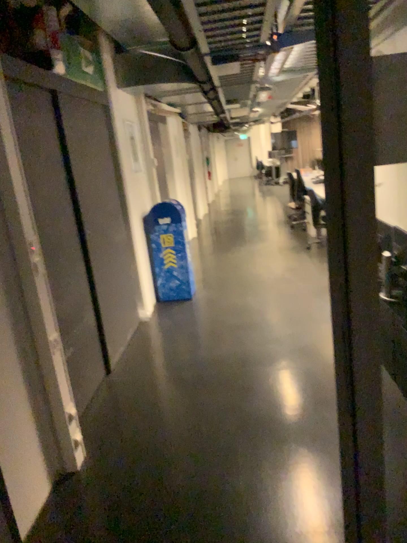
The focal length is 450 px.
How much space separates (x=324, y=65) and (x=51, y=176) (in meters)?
2.18

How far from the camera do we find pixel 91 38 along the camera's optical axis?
3.60m

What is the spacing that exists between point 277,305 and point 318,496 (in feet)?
7.89

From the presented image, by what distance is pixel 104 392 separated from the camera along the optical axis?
10.1 feet

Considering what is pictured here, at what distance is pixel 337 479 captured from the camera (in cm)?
205

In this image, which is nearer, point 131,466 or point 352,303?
point 352,303

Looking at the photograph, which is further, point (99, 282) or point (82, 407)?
point (99, 282)

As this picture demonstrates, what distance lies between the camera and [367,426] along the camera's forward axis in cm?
105

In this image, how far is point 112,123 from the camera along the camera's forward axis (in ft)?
13.2

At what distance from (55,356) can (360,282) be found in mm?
1704

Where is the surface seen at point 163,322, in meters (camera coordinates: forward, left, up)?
(4.33, 0.38, -0.54)

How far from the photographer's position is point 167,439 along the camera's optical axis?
8.27ft

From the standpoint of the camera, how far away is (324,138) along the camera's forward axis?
0.94 metres

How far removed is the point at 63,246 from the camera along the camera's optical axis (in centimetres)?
286

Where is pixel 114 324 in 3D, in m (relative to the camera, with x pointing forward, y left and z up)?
(3.56, 0.69, -0.46)

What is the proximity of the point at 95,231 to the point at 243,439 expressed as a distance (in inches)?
71.6

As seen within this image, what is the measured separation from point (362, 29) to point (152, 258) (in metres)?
4.11

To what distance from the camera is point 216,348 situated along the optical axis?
3.62 meters

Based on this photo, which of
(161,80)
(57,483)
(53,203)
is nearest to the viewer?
(57,483)

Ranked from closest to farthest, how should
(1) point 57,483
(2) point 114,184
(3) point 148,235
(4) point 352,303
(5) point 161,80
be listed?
(4) point 352,303, (1) point 57,483, (2) point 114,184, (5) point 161,80, (3) point 148,235

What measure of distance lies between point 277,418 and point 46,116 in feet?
7.39

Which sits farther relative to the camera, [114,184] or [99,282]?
[114,184]

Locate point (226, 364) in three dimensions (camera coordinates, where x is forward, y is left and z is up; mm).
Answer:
(3320, -178, -726)
